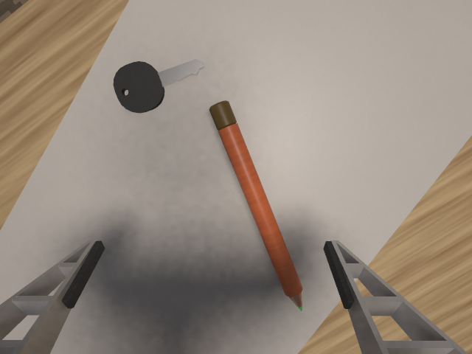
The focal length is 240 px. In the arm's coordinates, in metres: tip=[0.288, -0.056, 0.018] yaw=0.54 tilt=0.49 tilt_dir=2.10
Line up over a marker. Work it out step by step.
Marker: pixel (257, 200)
Where the gripper would land: (220, 212)
Offset right in the image ≈ 0.022 m
Offset up in the image ≈ 0.011 m
Image right, in the arm's axes = (cos(yaw), sin(yaw)) = (cos(0.54), sin(0.54)) = (0.858, 0.514)
Image up, in the arm's axes = (-sin(yaw), cos(yaw)) = (-0.514, 0.858)
Move = offset right · image right + offset up · image up = 0.022 · (0.858, 0.514) + 0.011 · (-0.514, 0.858) = (0.013, 0.021) m
New position = tip + move = (0.288, -0.056) + (0.013, 0.021) = (0.301, -0.035) m
Distance to move = √(0.013² + 0.021²) = 0.025 m
Lined up before the move (within 0.02 m)? 0.025 ≥ 0.02, so no
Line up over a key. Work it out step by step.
Key: pixel (148, 83)
Where the gripper would land: (220, 212)
Offset right in the image ≈ -0.042 m
Offset up in the image ≈ 0.079 m
Image right, in the arm's axes = (cos(yaw), sin(yaw)) = (cos(0.54), sin(0.54)) = (0.858, 0.514)
Image up, in the arm's axes = (-sin(yaw), cos(yaw)) = (-0.514, 0.858)
Move = offset right · image right + offset up · image up = -0.042 · (0.858, 0.514) + 0.079 · (-0.514, 0.858) = (-0.077, 0.046) m
New position = tip + move = (0.288, -0.056) + (-0.077, 0.046) = (0.211, -0.010) m
Distance to move = √((-0.077)² + 0.046²) = 0.090 m
Lined up before the move (within 0.02 m)? 0.090 ≥ 0.02, so no
